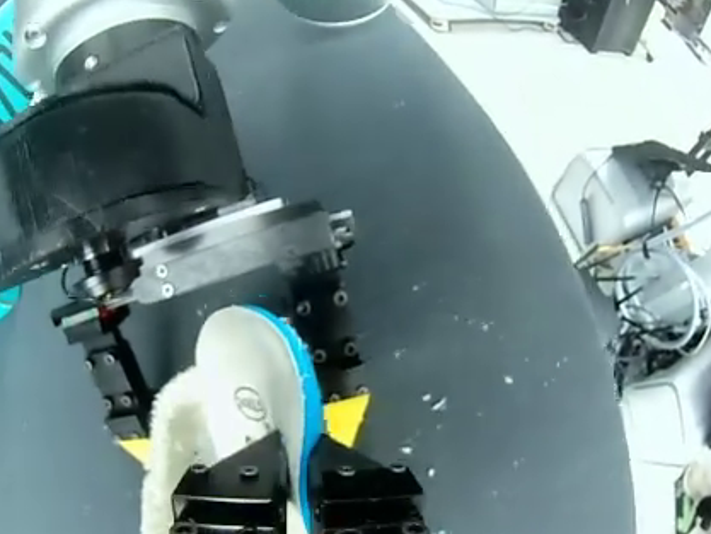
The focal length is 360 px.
Input: I'd like the distance from the camera to the spot at pixel (164, 439). Measure in centimeters.
Output: Around 11.6 cm.
Input: Find the depth of the spot at pixel (79, 364). Measure in centimeters.
Output: Around 16.9 cm.
Input: Depth of the spot at pixel (372, 132) minus depth of the spot at pixel (258, 524) in centimeters?
Output: Around 16.0 cm.
Input: Does the gap between the lens and the spot at pixel (314, 173) exceed 37 cm? (Y/N)
Output: N.
Input: Tell me the distance from the viewpoint to the spot at pixel (316, 65). Measure in centimeters.
Output: Around 25.2 cm.
